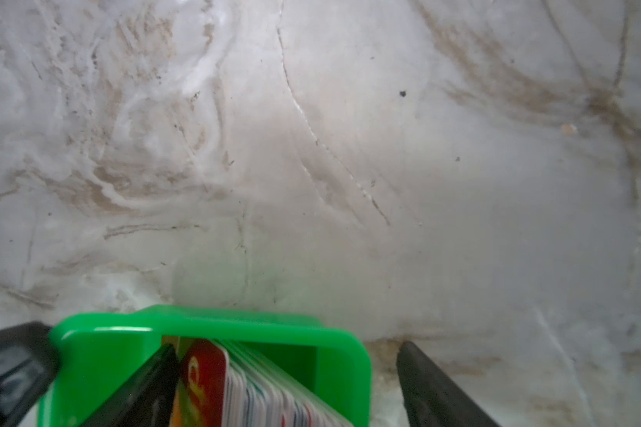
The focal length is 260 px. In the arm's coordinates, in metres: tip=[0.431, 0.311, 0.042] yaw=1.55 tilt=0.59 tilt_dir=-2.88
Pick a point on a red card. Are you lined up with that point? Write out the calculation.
Red card: at (205, 381)
Going straight down, the gripper lands at: (291, 357)
Gap right in the picture ≈ -0.023 m
Gap up in the picture ≈ 0.000 m
Picture right, in the arm's axes = (cos(yaw), sin(yaw)) = (cos(1.55), sin(1.55)) = (0.021, 1.000)
Picture up, in the arm's axes = (-sin(yaw), cos(yaw)) = (-1.000, 0.021)
Move = gap right × picture right + gap up × picture up = -0.023 × (0.021, 1.000) + 0.000 × (-1.000, 0.021) = (0.000, -0.023) m
Target = tip + move = (0.431, 0.311) + (0.000, -0.023) = (0.431, 0.288) m
Distance to move = √(0.000² + (-0.023)²) = 0.023 m
Lined up (within 0.02 m)? 0.023 ≥ 0.02, so no
